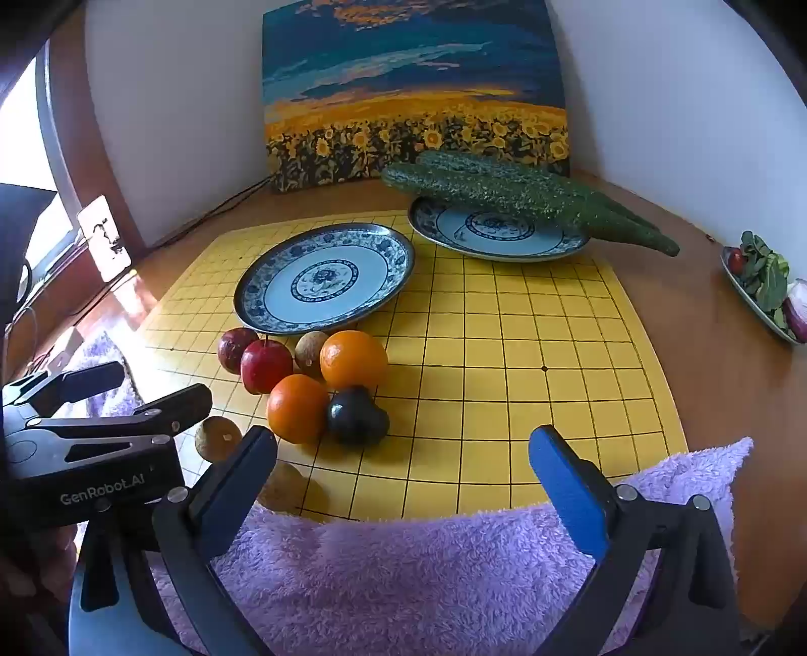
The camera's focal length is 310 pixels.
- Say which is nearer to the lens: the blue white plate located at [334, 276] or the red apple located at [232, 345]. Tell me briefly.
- The red apple.
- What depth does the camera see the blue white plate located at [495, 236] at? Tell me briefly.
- About 258 mm.
